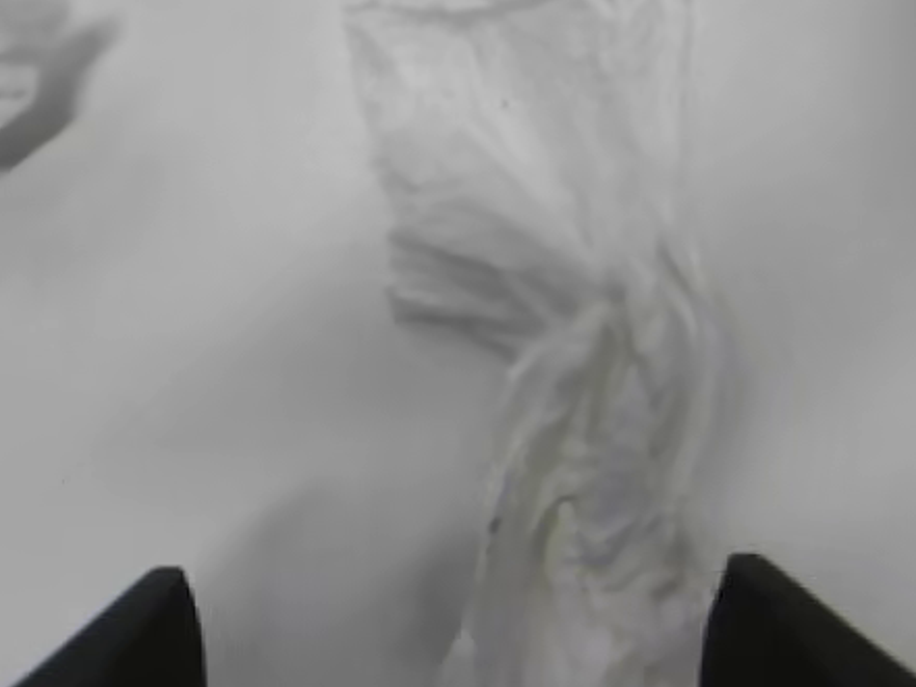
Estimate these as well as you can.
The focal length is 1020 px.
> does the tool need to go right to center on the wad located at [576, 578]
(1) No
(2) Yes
2
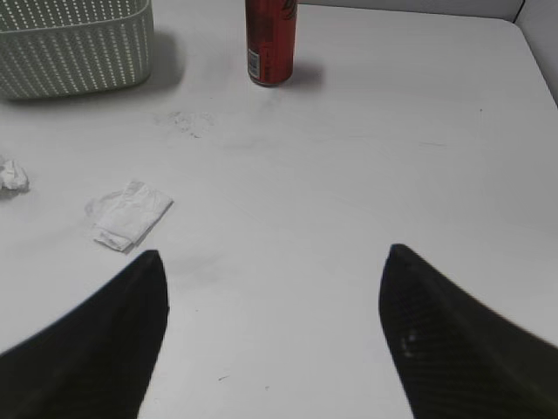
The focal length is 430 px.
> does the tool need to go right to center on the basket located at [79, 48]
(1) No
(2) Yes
1
